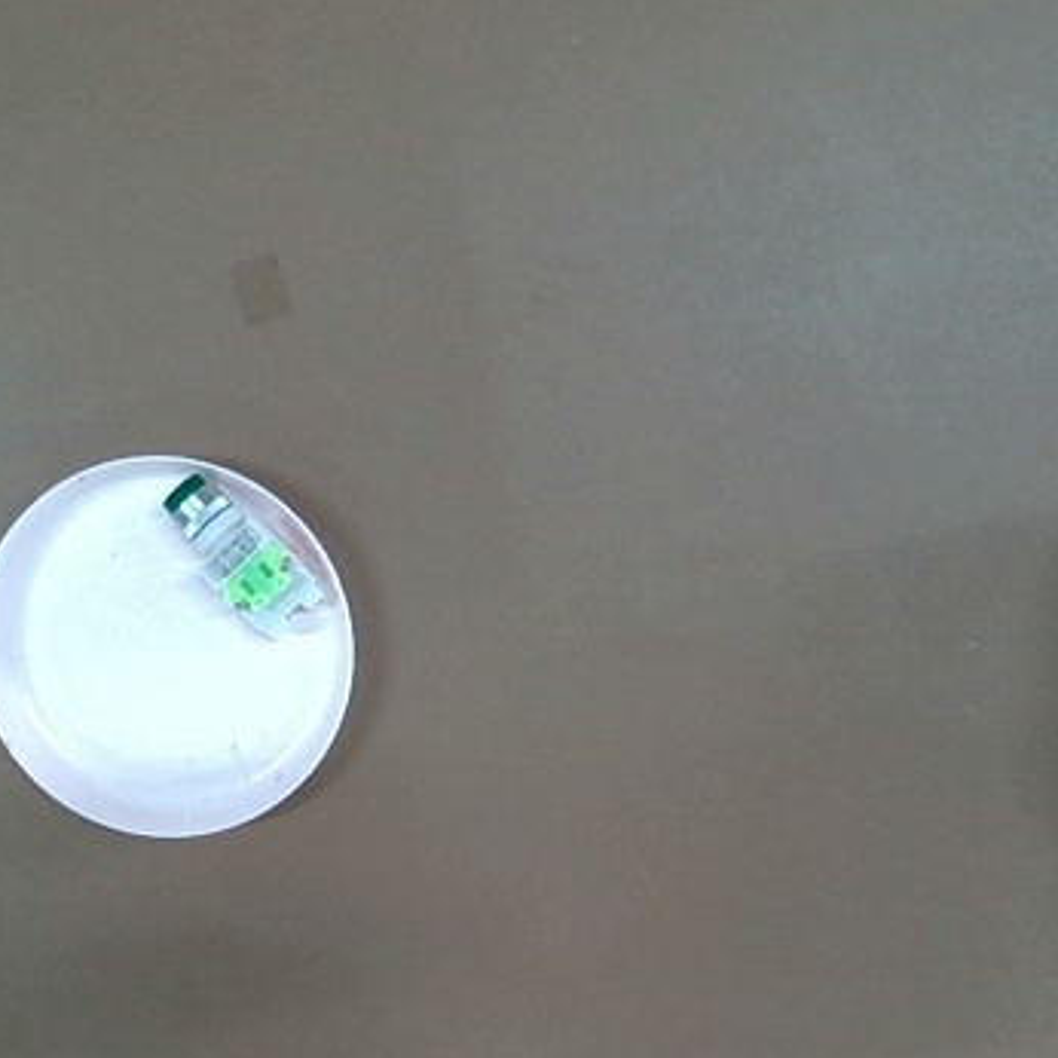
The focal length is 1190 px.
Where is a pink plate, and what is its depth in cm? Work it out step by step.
Pixel: (105, 698)
Edge pixels: (165, 457), (165, 836)
Size in pixels = 836 - 457 = 379 px
Real size ≈ 18.6 cm
Depth = focal length * real size / size in pixels = 1190 * 18.6 / 379 = 58.4 cm
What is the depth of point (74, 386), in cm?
57.1
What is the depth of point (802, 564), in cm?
56.5
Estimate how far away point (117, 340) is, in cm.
56.7
